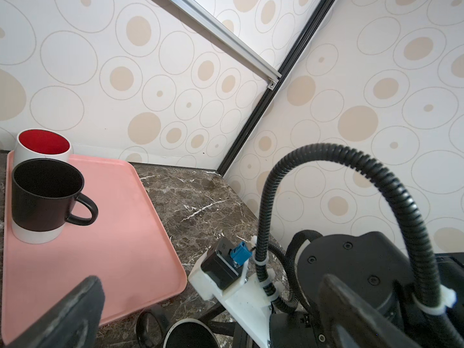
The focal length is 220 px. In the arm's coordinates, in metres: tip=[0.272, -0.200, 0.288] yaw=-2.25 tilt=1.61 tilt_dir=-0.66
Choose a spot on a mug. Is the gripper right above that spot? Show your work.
Mug: at (48, 181)
Spot straight below the gripper: below the picture
Gap right in the picture ≈ -0.190 m
Gap up in the picture ≈ 0.261 m
Picture right, in the arm's axes = (cos(yaw), sin(yaw)) = (cos(-2.25), sin(-2.25)) = (-0.628, -0.778)
Picture up, in the arm's axes = (-sin(yaw), cos(yaw)) = (0.778, -0.628)
Move = gap right × picture right + gap up × picture up = -0.190 × (-0.628, -0.778) + 0.261 × (0.778, -0.628) = (0.322, -0.016) m
New position = tip + move = (0.272, -0.200) + (0.322, -0.016) = (0.594, -0.216) m
Distance to move = √(0.322² + (-0.016)²) = 0.322 m
Lined up (within 0.02 m)? 0.322 ≥ 0.02, so no
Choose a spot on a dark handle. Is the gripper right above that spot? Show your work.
Dark handle: at (82, 198)
Spot straight below the gripper: below the picture
Gap right in the picture ≈ -0.122 m
Gap up in the picture ≈ 0.228 m
Picture right, in the arm's axes = (cos(yaw), sin(yaw)) = (cos(-2.25), sin(-2.25)) = (-0.628, -0.778)
Picture up, in the arm's axes = (-sin(yaw), cos(yaw)) = (0.778, -0.628)
Move = gap right × picture right + gap up × picture up = -0.122 × (-0.628, -0.778) + 0.228 × (0.778, -0.628) = (0.254, -0.048) m
New position = tip + move = (0.272, -0.200) + (0.254, -0.048) = (0.526, -0.248) m
Distance to move = √(0.254² + (-0.048)²) = 0.258 m
Lined up (within 0.02 m)? 0.258 ≥ 0.02, so no
